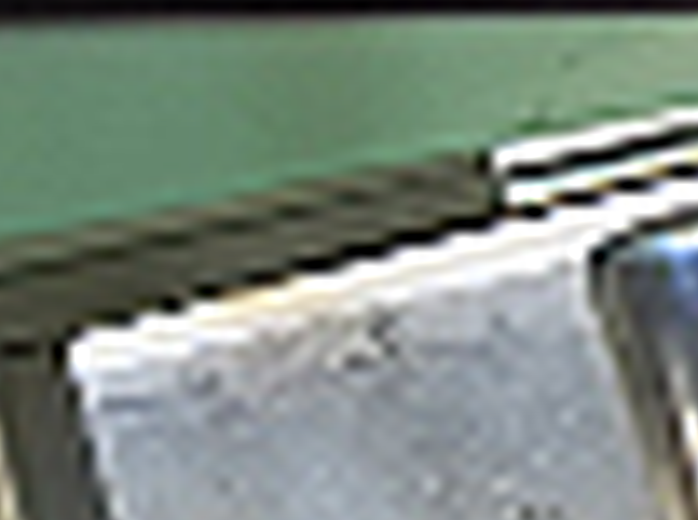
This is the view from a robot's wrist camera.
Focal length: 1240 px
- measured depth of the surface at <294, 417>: 65.6 in
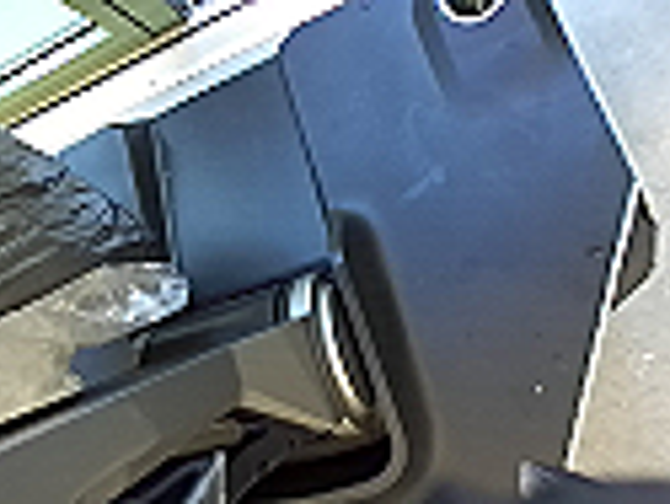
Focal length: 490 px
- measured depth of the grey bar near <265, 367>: 10.9 in
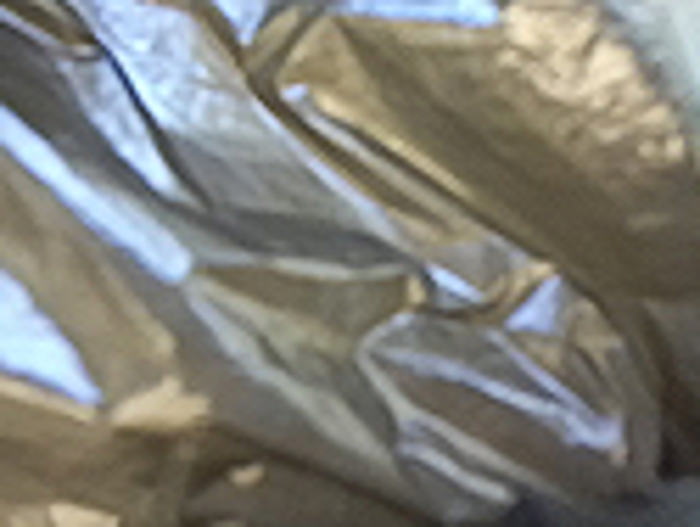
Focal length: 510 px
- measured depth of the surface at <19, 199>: 4.9 in
